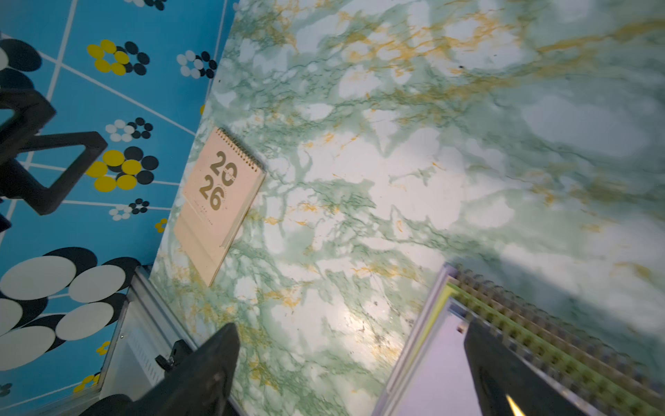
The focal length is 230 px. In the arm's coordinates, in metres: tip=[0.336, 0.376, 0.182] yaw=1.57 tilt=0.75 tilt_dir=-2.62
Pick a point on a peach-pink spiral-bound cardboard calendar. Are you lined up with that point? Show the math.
Peach-pink spiral-bound cardboard calendar: at (220, 189)
Spot straight below the gripper: (413, 283)
Error right in the image ~ -0.304 m
Error up in the image ~ 0.119 m
Image right, in the arm's axes = (cos(yaw), sin(yaw)) = (cos(1.57), sin(1.57)) = (0.001, 1.000)
Image up, in the arm's axes = (-sin(yaw), cos(yaw)) = (-1.000, 0.001)
Move = error right * image right + error up * image up = -0.304 * (0.001, 1.000) + 0.119 * (-1.000, 0.001) = (-0.119, -0.304) m
Target = tip + move = (0.336, 0.376) + (-0.119, -0.304) = (0.217, 0.072) m
Distance to move = sqrt((-0.119)**2 + (-0.304)**2) = 0.326 m
Lined up (within 0.02 m)? 0.326 >= 0.02, so no
